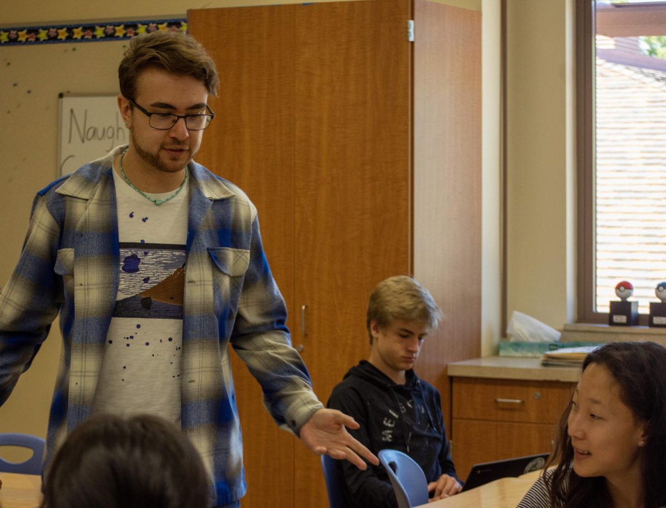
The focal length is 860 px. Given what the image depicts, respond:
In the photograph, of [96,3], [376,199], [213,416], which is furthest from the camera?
[96,3]

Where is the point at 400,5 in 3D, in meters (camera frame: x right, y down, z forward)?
(0.28, -1.03, 3.53)

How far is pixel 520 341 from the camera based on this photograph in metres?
4.02

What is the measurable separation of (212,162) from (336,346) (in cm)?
96

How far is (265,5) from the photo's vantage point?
3945 mm

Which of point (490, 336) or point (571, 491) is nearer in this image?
point (571, 491)

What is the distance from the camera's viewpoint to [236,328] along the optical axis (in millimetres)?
1706

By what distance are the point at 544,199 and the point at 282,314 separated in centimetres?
281

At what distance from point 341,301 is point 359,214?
0.37 meters

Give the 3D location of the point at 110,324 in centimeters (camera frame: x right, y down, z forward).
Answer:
(-39, 12, 151)

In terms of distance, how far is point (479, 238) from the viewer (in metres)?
3.95

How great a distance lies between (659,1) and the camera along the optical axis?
4273 mm

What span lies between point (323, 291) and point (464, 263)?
0.70 metres

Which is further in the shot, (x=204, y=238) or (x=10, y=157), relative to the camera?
(x=10, y=157)

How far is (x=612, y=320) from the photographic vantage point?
407cm

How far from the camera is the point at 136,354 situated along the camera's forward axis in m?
1.50

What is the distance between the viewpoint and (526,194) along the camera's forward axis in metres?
4.29

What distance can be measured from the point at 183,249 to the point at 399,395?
121 centimetres

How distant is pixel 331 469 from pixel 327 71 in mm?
1855

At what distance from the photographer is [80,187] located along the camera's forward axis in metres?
1.54

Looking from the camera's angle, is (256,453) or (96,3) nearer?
(256,453)

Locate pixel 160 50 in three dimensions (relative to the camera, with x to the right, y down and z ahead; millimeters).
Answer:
(-311, -367, 1541)

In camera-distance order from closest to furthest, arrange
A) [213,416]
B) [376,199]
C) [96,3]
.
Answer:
1. [213,416]
2. [376,199]
3. [96,3]
